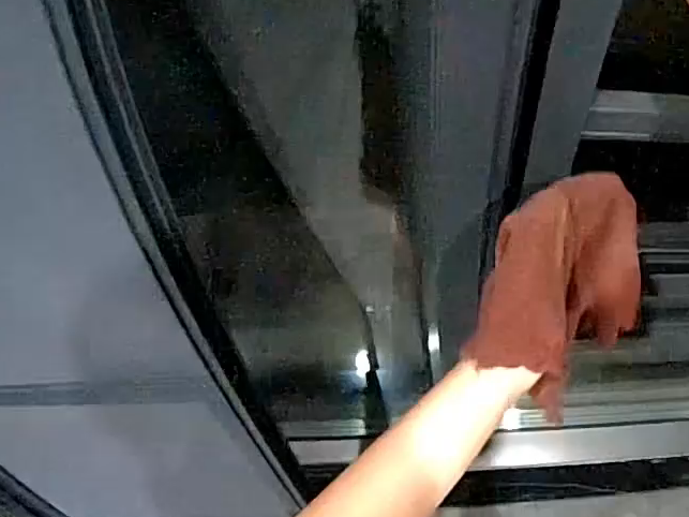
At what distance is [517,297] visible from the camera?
0.32m

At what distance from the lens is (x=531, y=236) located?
1.048 ft

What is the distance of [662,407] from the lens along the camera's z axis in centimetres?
106.2

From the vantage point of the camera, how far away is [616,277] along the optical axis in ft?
1.26

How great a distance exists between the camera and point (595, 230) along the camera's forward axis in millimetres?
367

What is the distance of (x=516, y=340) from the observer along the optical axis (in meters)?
0.32
